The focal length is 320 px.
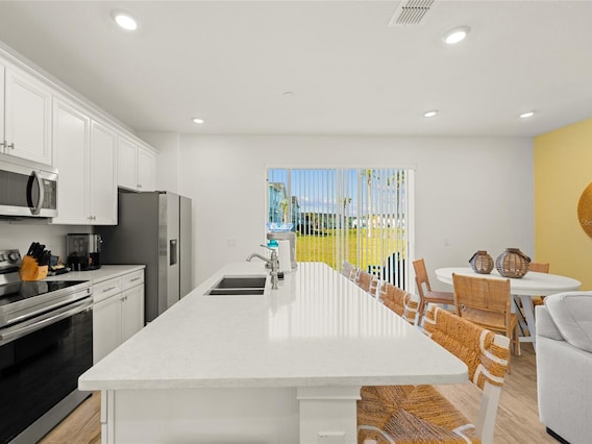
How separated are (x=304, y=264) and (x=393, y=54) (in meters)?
1.97

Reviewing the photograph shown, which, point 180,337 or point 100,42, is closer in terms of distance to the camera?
point 180,337

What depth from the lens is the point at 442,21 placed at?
6.80ft

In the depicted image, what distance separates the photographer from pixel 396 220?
5030mm

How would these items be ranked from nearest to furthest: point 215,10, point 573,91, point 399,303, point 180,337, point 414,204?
point 180,337 < point 399,303 < point 215,10 < point 573,91 < point 414,204

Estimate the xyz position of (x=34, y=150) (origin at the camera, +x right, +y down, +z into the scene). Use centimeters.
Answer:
(-181, -49, 215)

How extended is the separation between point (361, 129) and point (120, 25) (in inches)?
124

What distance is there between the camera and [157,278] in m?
3.32

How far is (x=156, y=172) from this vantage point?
4341 mm

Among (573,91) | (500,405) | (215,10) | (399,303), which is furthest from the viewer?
(573,91)

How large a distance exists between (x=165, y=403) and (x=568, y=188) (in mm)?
5358

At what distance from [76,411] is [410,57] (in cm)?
355

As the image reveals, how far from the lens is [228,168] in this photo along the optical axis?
4.60 m

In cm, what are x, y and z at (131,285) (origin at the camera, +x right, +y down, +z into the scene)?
(-158, 61, 302)

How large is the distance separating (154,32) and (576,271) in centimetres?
538

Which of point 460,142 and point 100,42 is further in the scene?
point 460,142

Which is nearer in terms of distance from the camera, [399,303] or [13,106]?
[399,303]

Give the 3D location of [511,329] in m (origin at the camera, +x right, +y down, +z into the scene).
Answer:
(1.82, 0.91, 2.77)

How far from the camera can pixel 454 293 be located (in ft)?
9.67

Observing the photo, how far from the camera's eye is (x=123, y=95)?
10.2ft

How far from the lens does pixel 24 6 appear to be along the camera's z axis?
1.85m

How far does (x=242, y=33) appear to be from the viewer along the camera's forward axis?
7.07 feet

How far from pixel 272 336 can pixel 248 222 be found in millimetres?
3605
